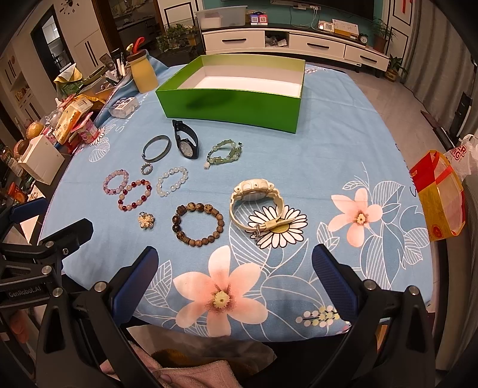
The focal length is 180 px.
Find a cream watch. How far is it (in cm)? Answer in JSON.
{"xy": [256, 189], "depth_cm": 20.5}
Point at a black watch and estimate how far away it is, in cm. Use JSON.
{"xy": [190, 151], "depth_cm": 28.0}
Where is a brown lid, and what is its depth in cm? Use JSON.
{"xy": [142, 53], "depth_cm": 35.7}
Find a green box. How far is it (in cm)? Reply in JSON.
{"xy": [206, 89], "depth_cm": 27.0}
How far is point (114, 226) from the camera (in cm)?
23.9
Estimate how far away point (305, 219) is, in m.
0.220
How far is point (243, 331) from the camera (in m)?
0.161
